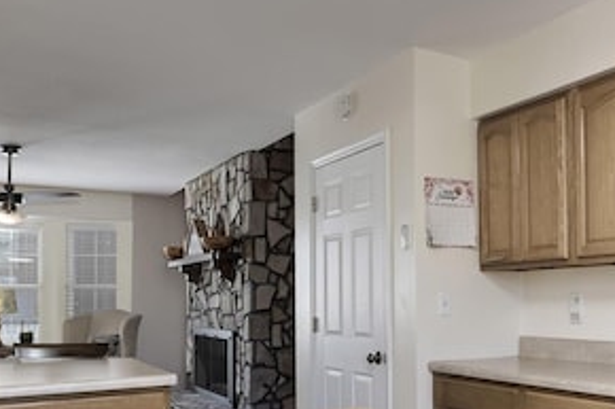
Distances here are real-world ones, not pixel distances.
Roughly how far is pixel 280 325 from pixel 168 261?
2.46 m

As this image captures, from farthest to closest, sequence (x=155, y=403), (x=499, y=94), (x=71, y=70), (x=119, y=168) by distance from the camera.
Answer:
(x=119, y=168)
(x=71, y=70)
(x=499, y=94)
(x=155, y=403)

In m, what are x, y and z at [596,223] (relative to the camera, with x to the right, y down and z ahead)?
(1.21, 0.08, 2.71)

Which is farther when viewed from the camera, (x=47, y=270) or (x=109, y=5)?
(x=47, y=270)

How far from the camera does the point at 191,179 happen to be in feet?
23.6

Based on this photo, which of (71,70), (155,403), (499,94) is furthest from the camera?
(71,70)

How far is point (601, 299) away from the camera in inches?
117

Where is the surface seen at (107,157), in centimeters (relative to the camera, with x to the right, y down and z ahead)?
(-172, -37, 626)

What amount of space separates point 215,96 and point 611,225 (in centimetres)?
256

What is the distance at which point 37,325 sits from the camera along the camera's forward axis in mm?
7757

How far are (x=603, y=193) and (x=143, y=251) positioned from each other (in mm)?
6404

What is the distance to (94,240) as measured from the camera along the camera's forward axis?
319 inches

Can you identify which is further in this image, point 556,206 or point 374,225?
point 374,225

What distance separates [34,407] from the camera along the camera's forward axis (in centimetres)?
247

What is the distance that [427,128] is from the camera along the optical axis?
336 centimetres

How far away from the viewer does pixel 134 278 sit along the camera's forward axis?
8175 mm

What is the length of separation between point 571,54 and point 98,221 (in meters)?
6.34

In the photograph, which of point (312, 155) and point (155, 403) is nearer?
point (155, 403)

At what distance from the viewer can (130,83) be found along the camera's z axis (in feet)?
13.6

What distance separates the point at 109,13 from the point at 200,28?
39cm

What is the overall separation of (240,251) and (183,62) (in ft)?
7.58

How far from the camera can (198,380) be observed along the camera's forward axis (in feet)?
23.5

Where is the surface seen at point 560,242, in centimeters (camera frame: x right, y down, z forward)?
(111, 17, 286)
